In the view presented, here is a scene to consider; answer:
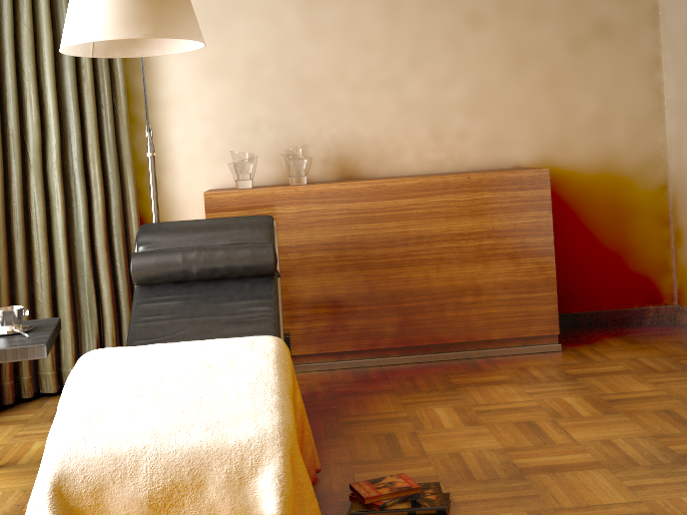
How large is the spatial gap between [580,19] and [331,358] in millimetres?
2226

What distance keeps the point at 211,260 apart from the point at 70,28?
3.80 feet

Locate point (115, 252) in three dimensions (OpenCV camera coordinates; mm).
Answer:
(-1111, -28, 4284)

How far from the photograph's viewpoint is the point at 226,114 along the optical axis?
4562 millimetres

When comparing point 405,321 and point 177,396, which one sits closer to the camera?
point 177,396

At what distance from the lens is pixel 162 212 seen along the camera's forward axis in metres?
4.60

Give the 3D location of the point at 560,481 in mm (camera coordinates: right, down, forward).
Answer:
(657, 674, 2760)

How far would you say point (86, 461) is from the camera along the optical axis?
2.15 m

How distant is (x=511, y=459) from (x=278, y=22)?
8.55 ft

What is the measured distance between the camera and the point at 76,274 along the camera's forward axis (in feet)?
13.7

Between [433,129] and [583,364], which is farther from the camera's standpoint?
[433,129]

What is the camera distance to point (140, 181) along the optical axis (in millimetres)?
4568

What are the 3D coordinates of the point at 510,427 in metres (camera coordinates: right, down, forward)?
(0.61, 0.61, 3.29)

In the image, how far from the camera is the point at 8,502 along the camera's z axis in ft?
9.41

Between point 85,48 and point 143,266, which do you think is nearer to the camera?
point 85,48

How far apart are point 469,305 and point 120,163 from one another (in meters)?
1.85

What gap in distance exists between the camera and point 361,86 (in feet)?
15.1

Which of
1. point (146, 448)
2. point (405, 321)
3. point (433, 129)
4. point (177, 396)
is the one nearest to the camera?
point (146, 448)

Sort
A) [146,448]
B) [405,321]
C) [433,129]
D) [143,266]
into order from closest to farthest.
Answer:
[146,448]
[143,266]
[405,321]
[433,129]

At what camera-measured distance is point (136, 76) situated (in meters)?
4.50

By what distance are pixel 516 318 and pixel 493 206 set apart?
0.56 meters

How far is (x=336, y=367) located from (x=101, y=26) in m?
2.28

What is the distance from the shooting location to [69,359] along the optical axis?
13.6 feet
